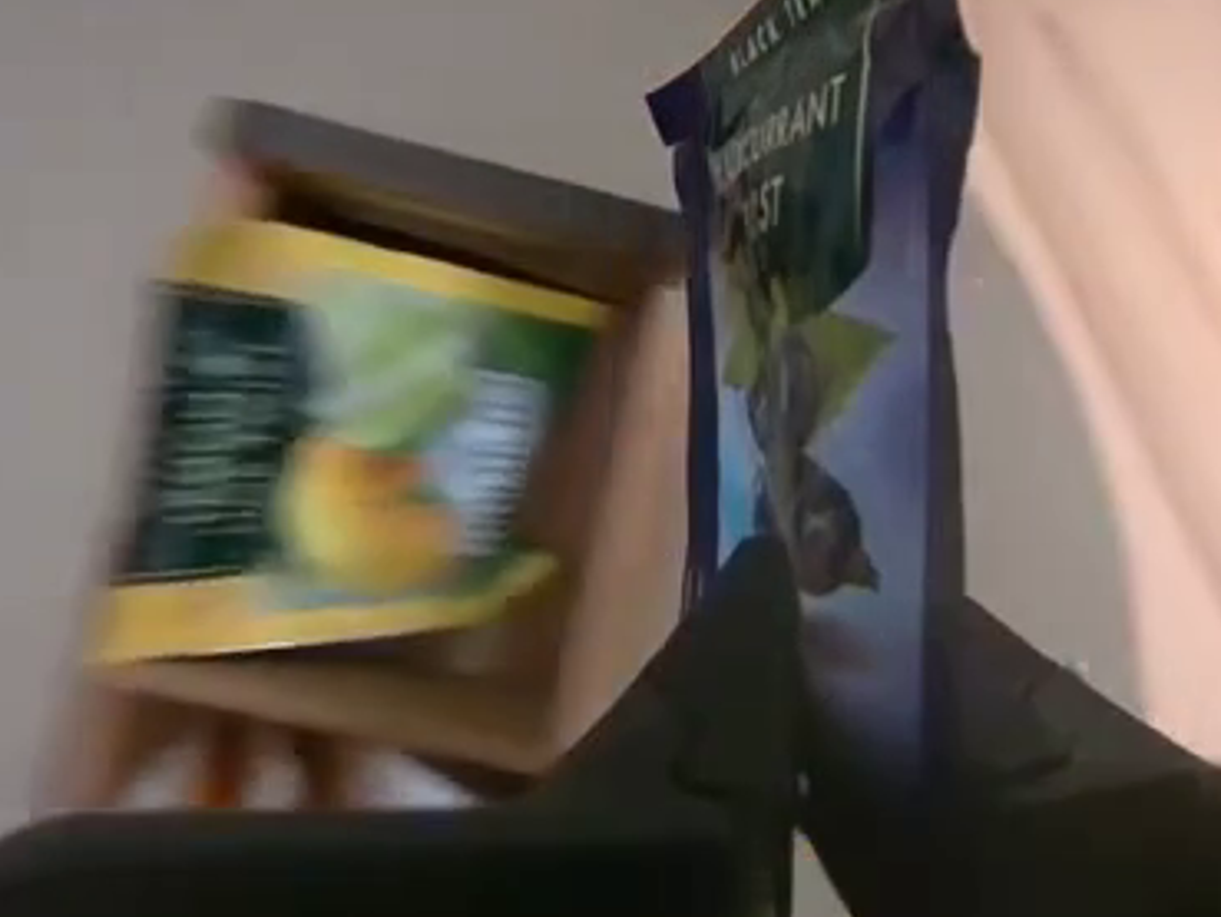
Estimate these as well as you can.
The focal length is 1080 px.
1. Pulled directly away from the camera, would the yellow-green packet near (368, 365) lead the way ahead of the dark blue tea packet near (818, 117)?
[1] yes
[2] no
1
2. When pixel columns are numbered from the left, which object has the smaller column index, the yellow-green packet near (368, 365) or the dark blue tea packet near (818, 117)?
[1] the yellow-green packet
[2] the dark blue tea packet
1
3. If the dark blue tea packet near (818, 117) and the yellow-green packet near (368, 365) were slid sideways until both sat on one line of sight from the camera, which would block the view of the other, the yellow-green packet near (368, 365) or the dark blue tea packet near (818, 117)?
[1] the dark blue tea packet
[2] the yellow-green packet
1
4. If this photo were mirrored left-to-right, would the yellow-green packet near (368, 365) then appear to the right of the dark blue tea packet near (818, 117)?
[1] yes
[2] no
1
